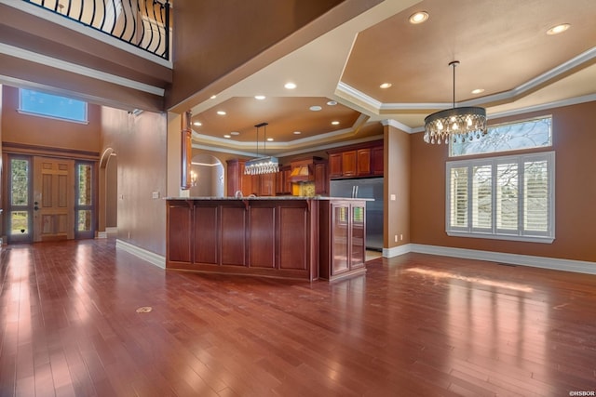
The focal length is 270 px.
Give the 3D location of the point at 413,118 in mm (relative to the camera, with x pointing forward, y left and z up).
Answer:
(5508, -2327, 1620)

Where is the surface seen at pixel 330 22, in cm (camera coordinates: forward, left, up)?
(221, -26, 143)

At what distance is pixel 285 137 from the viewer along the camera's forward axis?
7.66 metres

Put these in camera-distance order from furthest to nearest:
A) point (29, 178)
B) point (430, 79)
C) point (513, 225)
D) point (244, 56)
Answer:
point (29, 178) > point (513, 225) > point (430, 79) > point (244, 56)

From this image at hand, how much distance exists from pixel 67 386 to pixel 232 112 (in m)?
4.91

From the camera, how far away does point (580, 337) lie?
223 cm

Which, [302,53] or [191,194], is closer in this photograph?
[302,53]

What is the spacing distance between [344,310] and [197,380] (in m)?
1.54

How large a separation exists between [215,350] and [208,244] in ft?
8.01

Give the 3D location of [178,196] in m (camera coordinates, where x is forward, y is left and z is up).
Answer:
(4.60, 2.02, 0.03)

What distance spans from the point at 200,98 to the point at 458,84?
3889 millimetres

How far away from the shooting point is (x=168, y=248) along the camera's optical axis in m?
4.48

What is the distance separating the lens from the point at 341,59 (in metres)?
3.17

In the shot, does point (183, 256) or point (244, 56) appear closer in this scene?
point (244, 56)

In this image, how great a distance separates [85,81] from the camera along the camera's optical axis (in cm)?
375

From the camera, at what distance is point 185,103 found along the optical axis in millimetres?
4082

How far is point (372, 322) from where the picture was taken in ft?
8.18

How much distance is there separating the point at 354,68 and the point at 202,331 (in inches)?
142

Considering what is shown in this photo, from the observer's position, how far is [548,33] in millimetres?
2895

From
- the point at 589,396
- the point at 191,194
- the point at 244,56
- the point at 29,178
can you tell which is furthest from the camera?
the point at 191,194

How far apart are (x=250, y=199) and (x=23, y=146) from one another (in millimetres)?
7056

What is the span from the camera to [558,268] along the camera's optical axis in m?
4.59

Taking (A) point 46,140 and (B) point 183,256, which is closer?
(B) point 183,256
